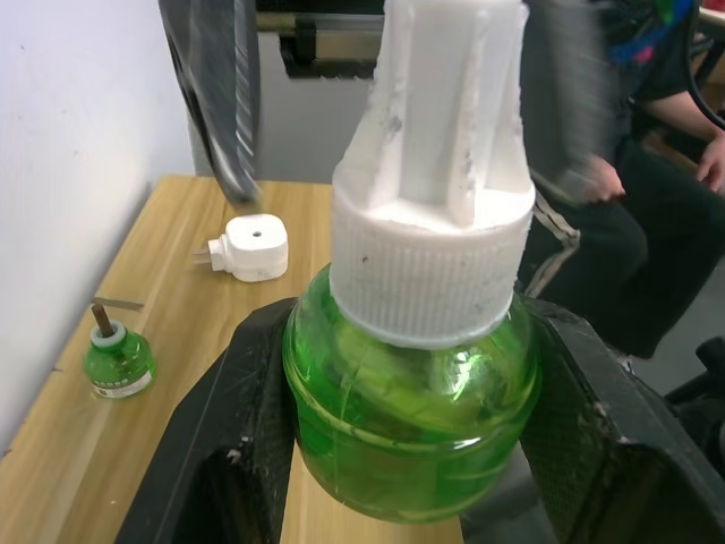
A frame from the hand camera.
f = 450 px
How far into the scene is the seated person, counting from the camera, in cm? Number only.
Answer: 90.2
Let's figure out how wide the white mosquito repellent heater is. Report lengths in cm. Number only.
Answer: 6.7
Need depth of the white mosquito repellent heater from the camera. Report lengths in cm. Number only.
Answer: 37.1
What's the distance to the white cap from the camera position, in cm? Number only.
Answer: 5.3
